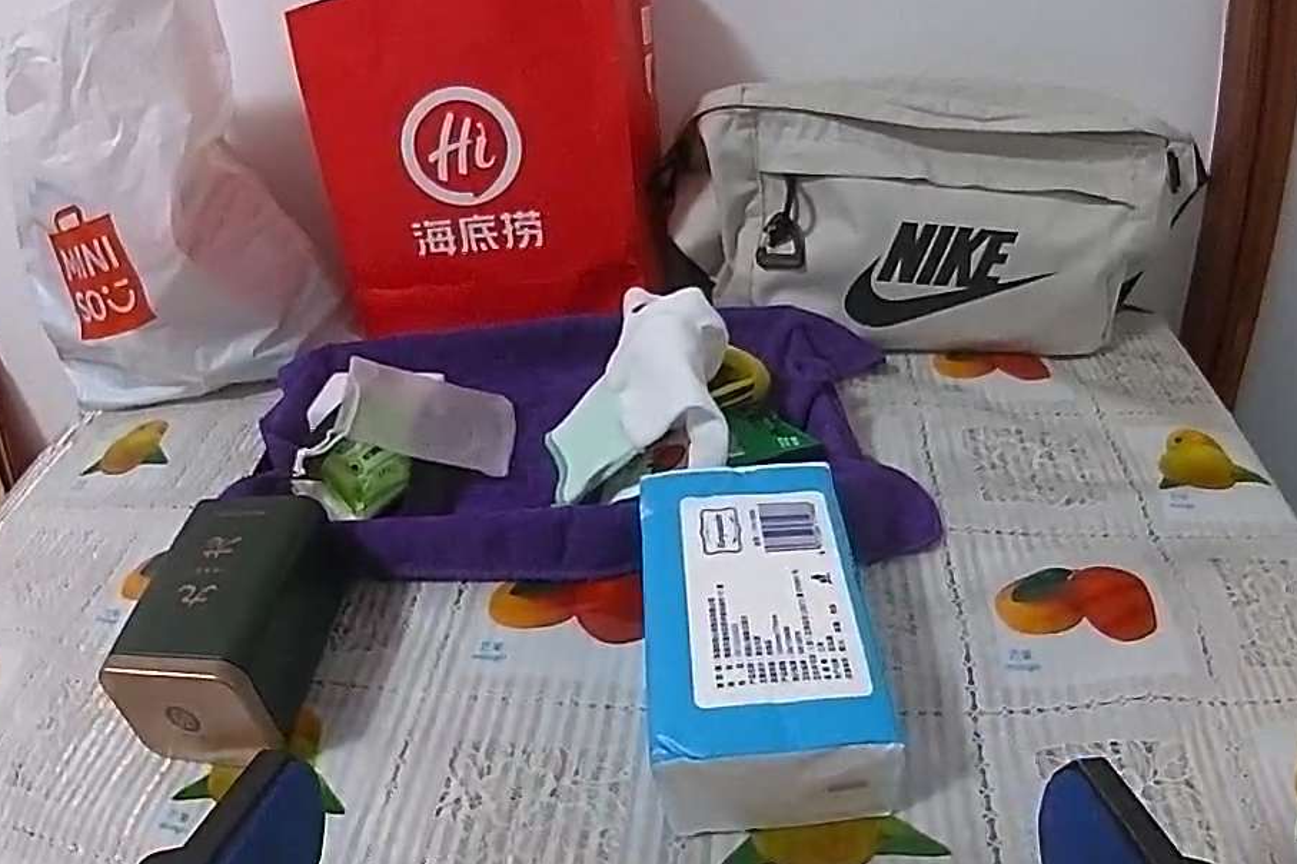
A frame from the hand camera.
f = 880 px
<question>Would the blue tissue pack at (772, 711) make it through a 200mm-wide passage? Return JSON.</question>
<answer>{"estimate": true}</answer>
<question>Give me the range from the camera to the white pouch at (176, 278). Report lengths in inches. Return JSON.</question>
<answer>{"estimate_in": 20.5}</answer>
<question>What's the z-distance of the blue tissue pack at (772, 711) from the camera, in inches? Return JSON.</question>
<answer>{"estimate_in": 11.9}</answer>
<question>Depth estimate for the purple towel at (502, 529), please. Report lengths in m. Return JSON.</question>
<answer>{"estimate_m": 0.423}</answer>
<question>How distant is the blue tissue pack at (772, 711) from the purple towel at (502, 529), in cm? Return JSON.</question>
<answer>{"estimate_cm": 18.0}</answer>
